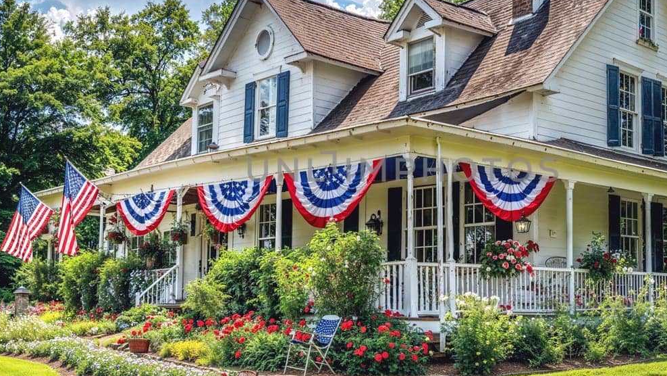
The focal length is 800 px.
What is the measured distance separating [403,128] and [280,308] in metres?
3.57

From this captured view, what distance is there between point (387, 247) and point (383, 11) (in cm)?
2075

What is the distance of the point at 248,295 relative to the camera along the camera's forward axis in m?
14.9

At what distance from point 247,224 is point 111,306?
3612 mm

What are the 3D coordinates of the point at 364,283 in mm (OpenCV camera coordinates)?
(473, 1448, 12180)

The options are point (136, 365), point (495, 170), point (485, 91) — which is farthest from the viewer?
point (485, 91)

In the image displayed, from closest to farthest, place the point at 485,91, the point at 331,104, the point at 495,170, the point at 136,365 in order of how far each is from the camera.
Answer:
the point at 136,365, the point at 495,170, the point at 485,91, the point at 331,104

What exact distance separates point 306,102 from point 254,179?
4149 mm

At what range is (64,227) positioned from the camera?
18.9 meters

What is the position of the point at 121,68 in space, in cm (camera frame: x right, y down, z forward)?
(-951, -539, 3689)

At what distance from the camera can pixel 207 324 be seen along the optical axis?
570 inches

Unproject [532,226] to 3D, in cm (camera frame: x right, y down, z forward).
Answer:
(369, 71, 1463)

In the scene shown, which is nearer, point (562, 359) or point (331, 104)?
point (562, 359)

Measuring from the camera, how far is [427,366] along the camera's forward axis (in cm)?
1170

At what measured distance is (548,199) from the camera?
15630 millimetres

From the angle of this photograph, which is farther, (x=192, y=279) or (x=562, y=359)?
(x=192, y=279)

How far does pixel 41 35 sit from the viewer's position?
32.8 metres

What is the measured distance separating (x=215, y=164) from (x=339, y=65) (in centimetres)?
433

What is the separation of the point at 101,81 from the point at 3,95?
16.5 feet

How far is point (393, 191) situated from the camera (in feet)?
54.5

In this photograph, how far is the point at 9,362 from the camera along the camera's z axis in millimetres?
14286

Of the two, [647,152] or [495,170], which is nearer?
[495,170]

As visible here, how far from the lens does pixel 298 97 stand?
64.2 ft
